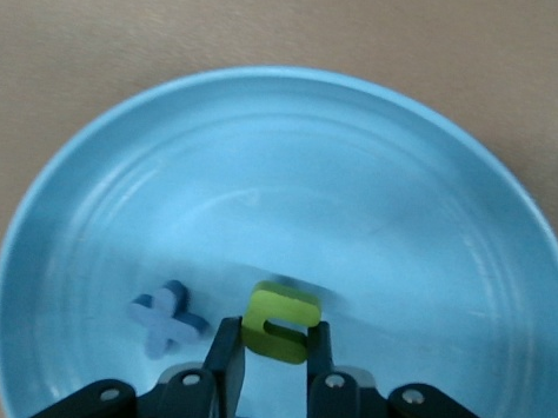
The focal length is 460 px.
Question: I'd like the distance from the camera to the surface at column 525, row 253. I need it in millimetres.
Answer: It's about 141 millimetres away.

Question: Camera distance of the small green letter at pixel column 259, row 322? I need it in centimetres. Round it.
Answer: I'd estimate 15 centimetres.

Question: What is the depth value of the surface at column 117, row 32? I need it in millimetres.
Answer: 165 millimetres or so.

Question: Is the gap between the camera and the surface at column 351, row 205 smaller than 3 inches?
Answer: Nope.

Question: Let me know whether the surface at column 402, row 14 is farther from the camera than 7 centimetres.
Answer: Yep.

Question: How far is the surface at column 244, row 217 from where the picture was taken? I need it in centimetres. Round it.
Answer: Roughly 17 centimetres from the viewpoint.

